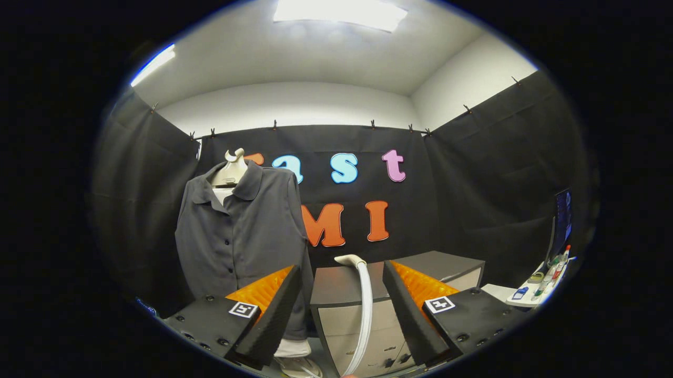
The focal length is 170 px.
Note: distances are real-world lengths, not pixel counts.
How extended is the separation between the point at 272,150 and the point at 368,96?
1.793 meters

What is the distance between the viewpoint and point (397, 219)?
1188mm

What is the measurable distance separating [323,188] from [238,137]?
2.936 feet

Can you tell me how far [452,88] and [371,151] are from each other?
159.7cm

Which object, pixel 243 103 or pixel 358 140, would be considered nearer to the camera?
pixel 358 140

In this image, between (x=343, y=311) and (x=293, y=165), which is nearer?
(x=343, y=311)

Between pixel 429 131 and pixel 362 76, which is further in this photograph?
pixel 362 76

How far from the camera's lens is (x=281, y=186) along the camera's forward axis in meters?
0.482

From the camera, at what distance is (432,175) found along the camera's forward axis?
129.5 cm

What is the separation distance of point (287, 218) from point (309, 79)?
100.13 inches

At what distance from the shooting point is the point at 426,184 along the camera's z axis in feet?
4.154

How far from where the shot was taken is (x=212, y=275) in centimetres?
34.5

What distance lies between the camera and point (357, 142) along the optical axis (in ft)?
4.262

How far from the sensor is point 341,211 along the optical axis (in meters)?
1.142

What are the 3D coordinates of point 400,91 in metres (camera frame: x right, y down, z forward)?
(0.949, -1.921, 2.157)

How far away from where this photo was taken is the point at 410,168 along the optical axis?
1286 mm

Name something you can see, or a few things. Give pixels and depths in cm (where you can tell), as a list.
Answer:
- monitor (562, 218)
- grey cabinet (342, 315): 31.3 cm
- dark grey shirt (243, 231): 41.4 cm
- white steamer hose (365, 310): 29.9 cm
- pale mannequin bust (231, 169): 48.4 cm
- white desk (499, 292)

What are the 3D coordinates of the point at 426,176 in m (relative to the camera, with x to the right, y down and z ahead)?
(0.699, -0.181, 1.281)
